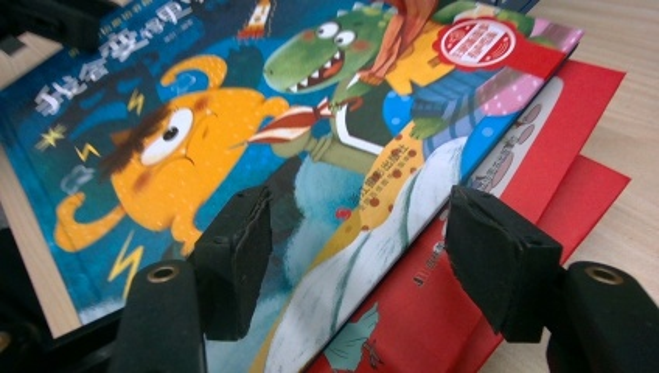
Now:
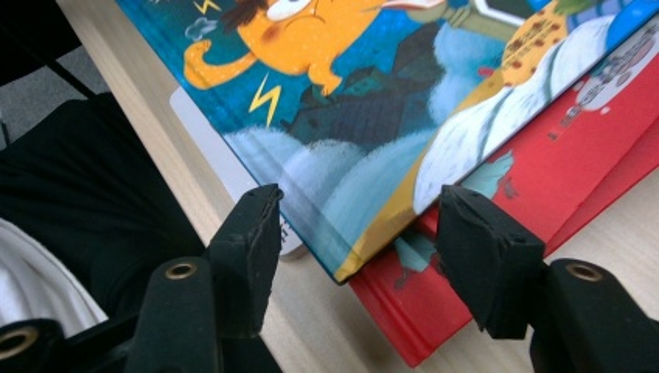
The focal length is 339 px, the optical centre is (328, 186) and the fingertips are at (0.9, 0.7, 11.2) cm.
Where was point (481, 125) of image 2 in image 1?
[336, 282]
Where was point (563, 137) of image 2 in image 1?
[430, 280]
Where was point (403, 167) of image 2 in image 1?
[254, 345]
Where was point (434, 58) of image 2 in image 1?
[294, 200]
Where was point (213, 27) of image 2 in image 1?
[89, 176]
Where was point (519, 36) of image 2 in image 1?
[378, 167]
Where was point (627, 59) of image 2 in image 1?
[489, 178]
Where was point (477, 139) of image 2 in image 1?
[332, 301]
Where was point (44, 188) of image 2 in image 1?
out of view
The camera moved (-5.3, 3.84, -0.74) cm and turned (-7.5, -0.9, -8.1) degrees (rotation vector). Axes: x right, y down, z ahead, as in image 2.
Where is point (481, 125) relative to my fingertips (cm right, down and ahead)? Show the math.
In image 1: (336, 282)
Lens distortion: small
Without the rotation = (336, 282) rotated by (7.5, 0.9, 8.1) degrees = (331, 236)
Parallax in x = 331 - 481 = -150 px
Pixels from centre = 331 - 328 = 3 px
Depth = (focal length · move right - pixels from centre · move ahead) / parallax = (339 · (-5.3) - 3 · (-0.74)) / (-150) = (-1796.7 - (-2.22)) / (-150) = -1794.48 / (-150) = 12.0 cm
Right of the camera = (x - centre x) · depth / focal length = (481 - 328) · 12.0 / 339 = 5.4 cm
Down from the camera = (y - centre y) · depth / focal length = (125 - 186) · 12.0 / 339 = -2.2 cm
From the fingertips = (right, down, depth) - fingertips = (5.4, -2.2, 12.0) - (0.9, 0.7, 11.2) = (4.5, -2.9, 0.8) cm
Between the fingers? no
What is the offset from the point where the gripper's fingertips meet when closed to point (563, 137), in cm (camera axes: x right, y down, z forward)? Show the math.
In image 1: (430, 280)
Lens distortion: small
Without the rotation = (430, 280) rotated by (7.5, 0.9, 8.1) degrees = (422, 247)
Parallax in x = 422 - 563 = -141 px
Pixels from centre = 422 - 328 = 94 px
Depth = (focal length · move right - pixels from centre · move ahead) / parallax = (339 · (-5.3) - 94 · (-0.74)) / (-141) = (-1796.7 - (-69.56)) / (-141) = -1727.14 / (-141) = 12.2 cm
Right of the camera = (x - centre x) · depth / focal length = (563 - 328) · 12.2 / 339 = 8.5 cm
Down from the camera = (y - centre y) · depth / focal length = (137 - 186) · 12.2 / 339 = -1.8 cm
From the fingertips = (right, down, depth) - fingertips = (8.5, -1.8, 12.2) - (0.9, 0.7, 11.2) = (7.6, -2.5, 1.0) cm
Between the fingers? no
